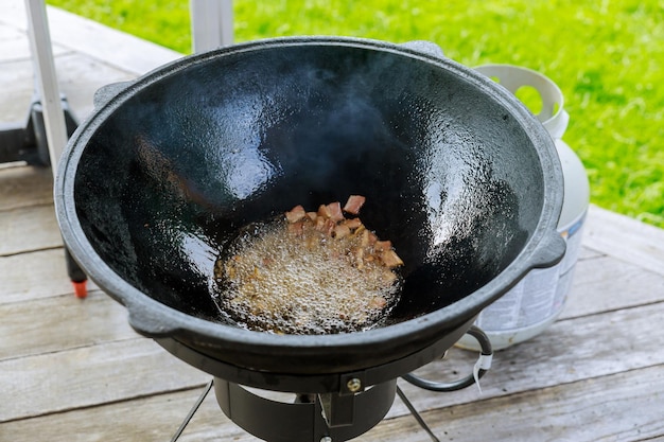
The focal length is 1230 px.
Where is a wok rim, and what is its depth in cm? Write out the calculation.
Pixel: (224, 333)
Edge pixels: (63, 231), (559, 210)
Apparent span = sqrt((559 - 63)^2 + (231 - 210)^2) = 496 px
True span ≈ 51.0 cm
Distance = focal length * true span / apparent span = 1230 * 51.0 / 496 = 126.5 cm
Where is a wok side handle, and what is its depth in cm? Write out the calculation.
Pixel: (149, 321)
Edge pixels: (127, 311), (172, 334)
Apparent span = sqrt((172 - 127)^2 + (334 - 311)^2) = 51 px
True span ≈ 5.0 cm
Distance = focal length * true span / apparent span = 1230 * 5.0 / 51 = 120.6 cm
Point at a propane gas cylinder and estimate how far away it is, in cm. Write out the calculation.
Pixel: (576, 200)
Edge pixels: (529, 338), (553, 82)
Apparent span = sqrt((553 - 529)^2 + (338 - 82)^2) = 257 px
True span ≈ 39.8 cm
Distance = focal length * true span / apparent span = 1230 * 39.8 / 257 = 190.5 cm
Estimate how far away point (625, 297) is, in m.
2.09
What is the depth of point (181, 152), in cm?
159.5
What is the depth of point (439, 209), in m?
1.61
